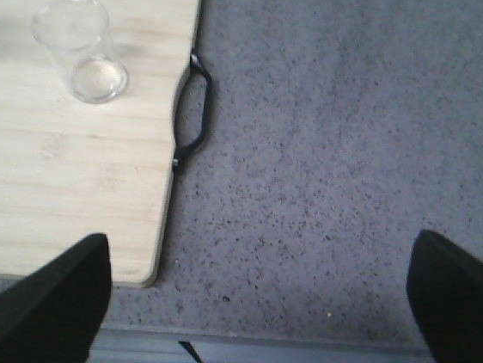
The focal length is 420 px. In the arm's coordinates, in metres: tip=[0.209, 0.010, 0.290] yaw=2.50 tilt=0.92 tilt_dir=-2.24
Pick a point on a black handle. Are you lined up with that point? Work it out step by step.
Black handle: pixel (181, 154)
Where the gripper would land if lowered straight down: (263, 347)
Gap right in the image ≈ -0.059 m
Gap up in the image ≈ 0.131 m
Image right, in the arm's axes = (cos(yaw), sin(yaw)) = (cos(2.50), sin(2.50)) = (-0.801, 0.598)
Image up, in the arm's axes = (-sin(yaw), cos(yaw)) = (-0.598, -0.801)
Move = gap right · image right + gap up · image up = -0.059 · (-0.801, 0.598) + 0.131 · (-0.598, -0.801) = (-0.031, -0.140) m
Target = tip + move = (0.209, 0.010) + (-0.031, -0.140) = (0.178, -0.130) m
Distance to move = √((-0.031)² + (-0.140)²) = 0.143 m
Lined up (within 0.02 m)? 0.143 ≥ 0.02, so no
